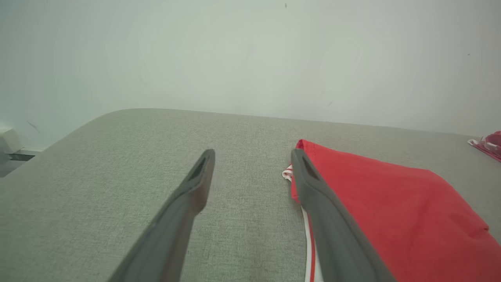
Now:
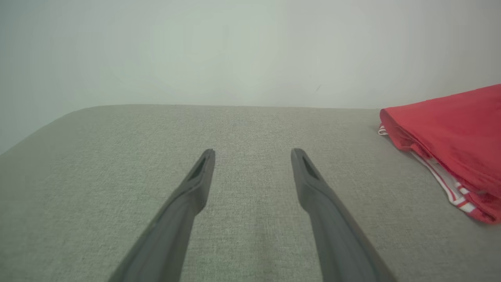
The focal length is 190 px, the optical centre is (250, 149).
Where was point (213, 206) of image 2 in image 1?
[243, 195]
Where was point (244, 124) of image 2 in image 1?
[265, 132]
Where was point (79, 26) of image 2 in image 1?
[123, 38]
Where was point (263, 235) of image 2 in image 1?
[283, 220]
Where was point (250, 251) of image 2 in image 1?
[273, 231]
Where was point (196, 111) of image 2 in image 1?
[222, 118]
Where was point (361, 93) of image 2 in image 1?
[372, 110]
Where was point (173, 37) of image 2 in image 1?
[204, 52]
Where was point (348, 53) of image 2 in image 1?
[361, 74]
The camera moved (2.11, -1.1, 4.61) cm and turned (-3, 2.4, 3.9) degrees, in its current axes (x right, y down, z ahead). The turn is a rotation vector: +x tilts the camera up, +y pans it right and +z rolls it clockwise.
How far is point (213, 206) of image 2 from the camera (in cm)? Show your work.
Match in image 1: (243, 195)
Lens distortion: small
Without the rotation = (243, 195) rotated by (3, -2.4, -3.9) degrees = (238, 185)
Shift in x = 238 − 213 = 25 px
Pixels from centre = 238 − 250 = -12 px
Depth = (focal length × move right − pixels from centre × move ahead) ÷ shift = (190 × 2.11 − (-12) × 4.61) ÷ 25 = (400.9 − (-55.32)) ÷ 25 = 456.22 ÷ 25 = 18.2 cm
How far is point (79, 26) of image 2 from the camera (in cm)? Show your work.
Match in image 1: (123, 38)
Lens distortion: too large to triangulate
Depth ≈ 44.2 cm
